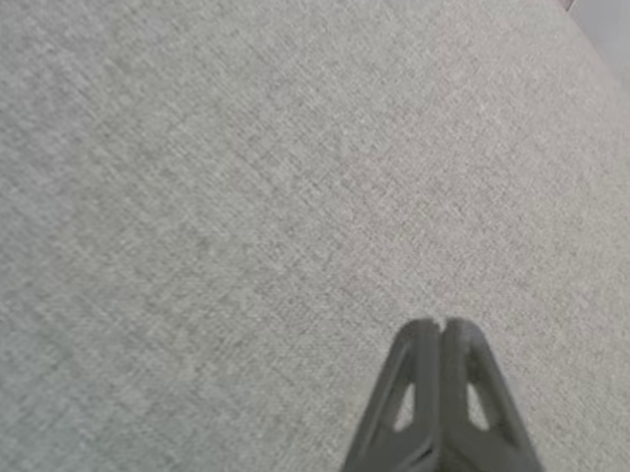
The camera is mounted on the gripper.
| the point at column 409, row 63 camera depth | 22.8 centimeters |
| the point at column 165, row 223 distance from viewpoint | 15.0 centimeters |
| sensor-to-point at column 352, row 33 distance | 21.6 centimeters |
